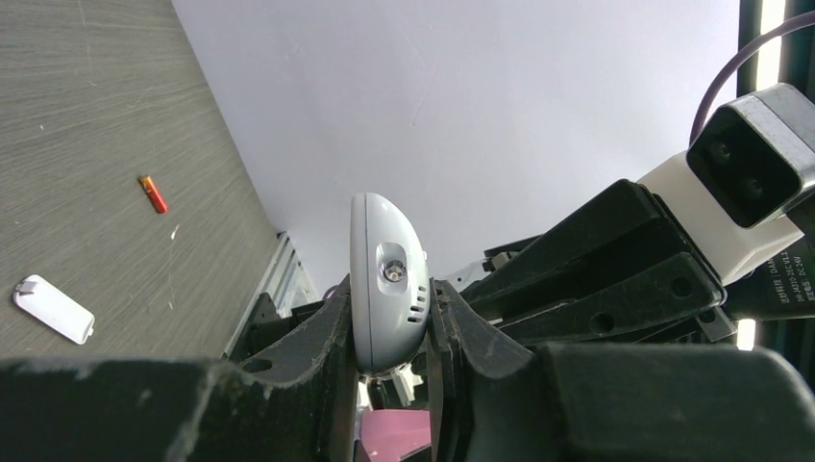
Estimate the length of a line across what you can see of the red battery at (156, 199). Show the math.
Real span: about 4.4 cm
Edges: (143, 176), (164, 213)
Span in the image = sqrt((164 - 143)^2 + (213 - 176)^2) = 43 px
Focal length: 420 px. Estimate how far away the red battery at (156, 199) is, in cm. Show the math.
Depth = focal length * real span / span in the image = 420 * 4.4 / 43 = 43.0 cm
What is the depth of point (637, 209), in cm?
17.8
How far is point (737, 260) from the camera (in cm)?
17.1
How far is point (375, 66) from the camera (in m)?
0.724
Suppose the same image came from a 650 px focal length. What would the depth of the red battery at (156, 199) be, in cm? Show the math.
Depth = focal length * real span / span in the image = 650 * 4.4 / 43 = 66.5 cm
